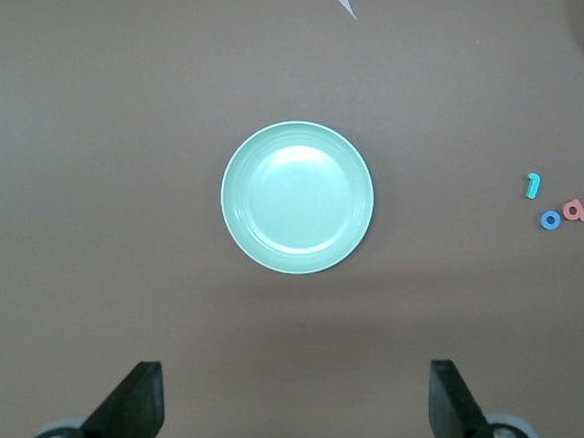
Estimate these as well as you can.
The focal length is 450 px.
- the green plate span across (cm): 20
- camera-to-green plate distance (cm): 60
